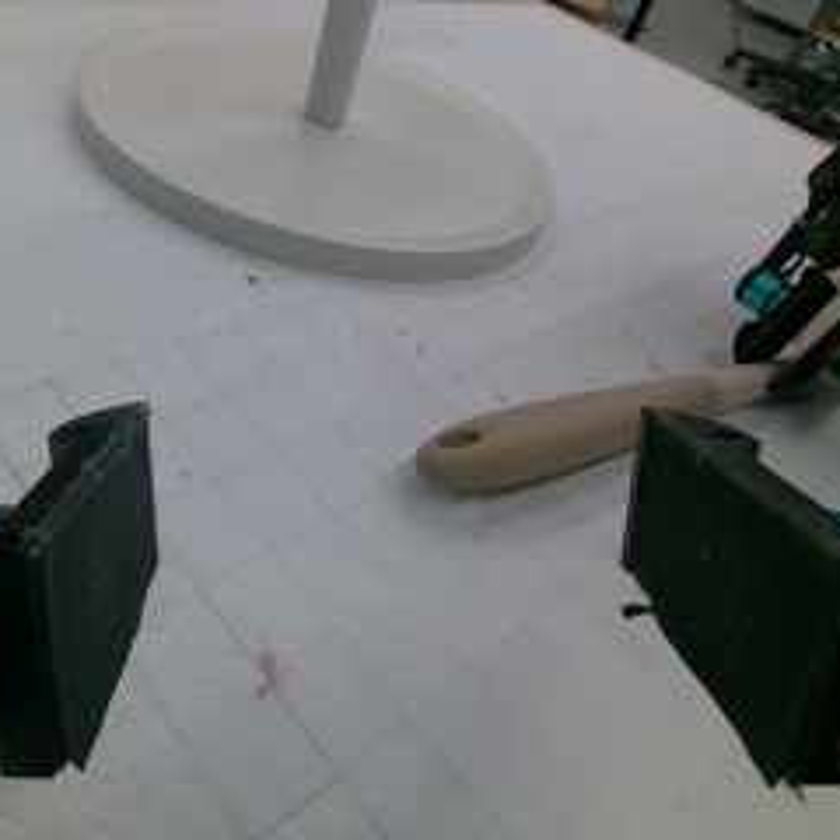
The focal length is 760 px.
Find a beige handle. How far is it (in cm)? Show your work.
Location: (512, 446)
Opposite edges: (591, 395), (606, 456)
Size in pixels = √((606 - 591)² + (456 - 395)²) = 63 px
Physical size ≈ 1.8 cm
Distance from the camera = focal length · physical size / size in pixels = 760 · 1.8 / 63 = 21.7 cm
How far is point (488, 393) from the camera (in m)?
0.236
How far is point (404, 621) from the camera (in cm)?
17.0
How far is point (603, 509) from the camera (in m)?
0.211
